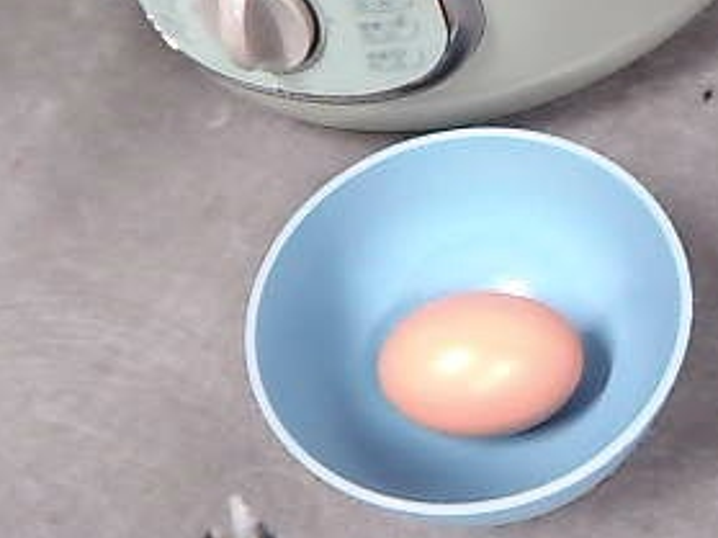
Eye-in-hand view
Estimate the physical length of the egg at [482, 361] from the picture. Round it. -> Around 0.06 metres
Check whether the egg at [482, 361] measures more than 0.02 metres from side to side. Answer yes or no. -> Yes
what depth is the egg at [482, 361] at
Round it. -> Around 0.33 metres
